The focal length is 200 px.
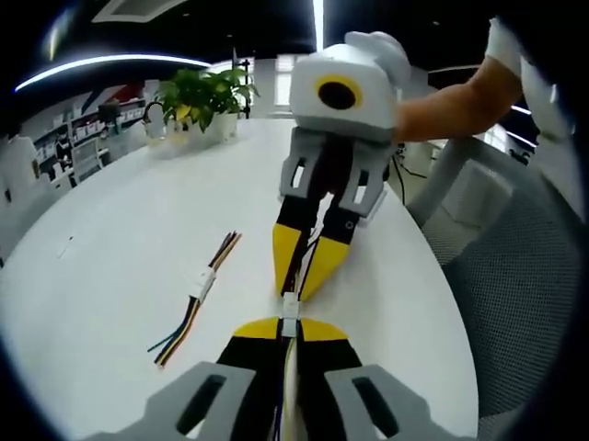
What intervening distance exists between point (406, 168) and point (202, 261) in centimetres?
395.9

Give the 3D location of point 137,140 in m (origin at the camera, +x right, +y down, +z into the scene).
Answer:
(-1.328, -0.760, 1.143)

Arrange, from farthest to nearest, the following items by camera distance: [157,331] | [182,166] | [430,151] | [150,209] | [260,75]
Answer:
[260,75] > [430,151] > [182,166] > [150,209] > [157,331]

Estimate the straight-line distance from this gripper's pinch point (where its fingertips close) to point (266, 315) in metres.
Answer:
0.029

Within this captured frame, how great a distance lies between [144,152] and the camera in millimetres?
691

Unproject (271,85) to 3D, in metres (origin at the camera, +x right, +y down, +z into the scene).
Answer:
(-0.556, -3.843, 4.182)

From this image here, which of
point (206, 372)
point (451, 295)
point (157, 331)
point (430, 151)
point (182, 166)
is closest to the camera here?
point (206, 372)

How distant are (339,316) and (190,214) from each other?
232 mm

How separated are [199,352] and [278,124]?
4.292 ft

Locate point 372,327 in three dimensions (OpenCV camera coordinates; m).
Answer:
(0.064, 0.079, 0.131)

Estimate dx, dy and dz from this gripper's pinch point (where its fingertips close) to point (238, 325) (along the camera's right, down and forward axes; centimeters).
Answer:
(-3.8, 2.4, 0.7)

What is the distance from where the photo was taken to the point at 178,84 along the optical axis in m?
0.422

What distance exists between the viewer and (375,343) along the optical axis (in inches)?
4.69

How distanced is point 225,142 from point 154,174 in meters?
0.323

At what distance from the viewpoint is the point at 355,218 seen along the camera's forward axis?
0.126m

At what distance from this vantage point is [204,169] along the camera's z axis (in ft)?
1.336

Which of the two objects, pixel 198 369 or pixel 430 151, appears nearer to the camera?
pixel 198 369

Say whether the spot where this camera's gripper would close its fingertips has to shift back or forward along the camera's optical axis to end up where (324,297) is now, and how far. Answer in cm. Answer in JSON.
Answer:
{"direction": "forward", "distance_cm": 3.2}

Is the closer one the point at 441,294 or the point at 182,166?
the point at 441,294

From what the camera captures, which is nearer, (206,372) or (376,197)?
(206,372)

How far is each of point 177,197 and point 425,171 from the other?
3.871 meters

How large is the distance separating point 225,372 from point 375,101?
0.504ft

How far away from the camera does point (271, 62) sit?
3.801 m

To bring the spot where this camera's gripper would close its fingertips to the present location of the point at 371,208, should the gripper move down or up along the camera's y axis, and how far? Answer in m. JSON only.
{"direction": "up", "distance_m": 0.064}

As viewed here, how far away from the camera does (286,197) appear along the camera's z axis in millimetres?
140

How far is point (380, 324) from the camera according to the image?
5.19 inches

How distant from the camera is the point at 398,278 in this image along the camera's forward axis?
17.1 centimetres
